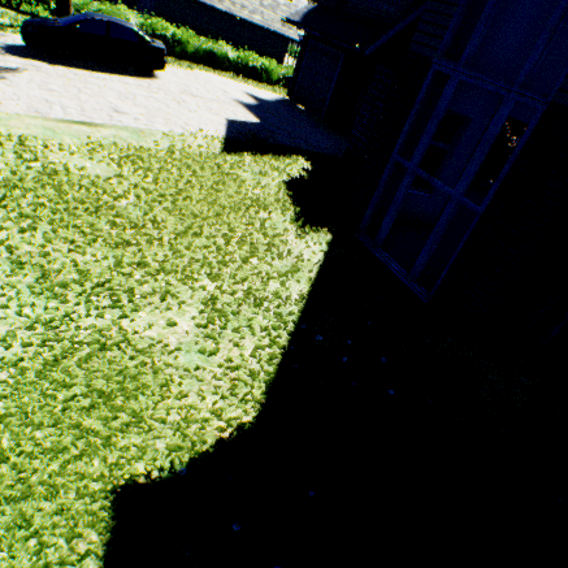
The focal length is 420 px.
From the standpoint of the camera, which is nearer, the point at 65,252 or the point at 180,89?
the point at 65,252

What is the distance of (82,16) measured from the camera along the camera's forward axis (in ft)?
54.1

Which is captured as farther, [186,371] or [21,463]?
[186,371]

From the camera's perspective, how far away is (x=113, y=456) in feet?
13.8

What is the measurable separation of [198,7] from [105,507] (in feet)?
112

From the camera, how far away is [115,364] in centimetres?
518

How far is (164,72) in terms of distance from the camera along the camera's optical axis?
19.2m

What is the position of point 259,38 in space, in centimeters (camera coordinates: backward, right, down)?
(-3311, -176, -1830)

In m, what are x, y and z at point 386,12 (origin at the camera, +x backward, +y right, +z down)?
(-17.48, 4.18, -10.83)

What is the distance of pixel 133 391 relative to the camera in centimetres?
485

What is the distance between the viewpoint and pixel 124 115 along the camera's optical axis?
42.3 feet

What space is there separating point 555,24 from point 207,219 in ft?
21.2

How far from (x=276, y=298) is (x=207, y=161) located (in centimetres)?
626

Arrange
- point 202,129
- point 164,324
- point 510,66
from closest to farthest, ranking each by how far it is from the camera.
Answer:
point 164,324 < point 510,66 < point 202,129

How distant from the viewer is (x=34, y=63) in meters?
15.3

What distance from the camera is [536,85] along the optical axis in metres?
10.6

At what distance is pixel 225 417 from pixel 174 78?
695 inches

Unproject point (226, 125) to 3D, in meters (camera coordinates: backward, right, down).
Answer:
(-14.63, -1.89, -5.25)

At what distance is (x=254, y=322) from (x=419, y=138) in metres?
5.96

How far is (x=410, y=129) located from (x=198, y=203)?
15.2ft

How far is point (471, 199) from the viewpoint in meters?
17.3

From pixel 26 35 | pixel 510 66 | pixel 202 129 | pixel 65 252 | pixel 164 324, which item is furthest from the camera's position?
pixel 26 35

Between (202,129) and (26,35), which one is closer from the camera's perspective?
(202,129)
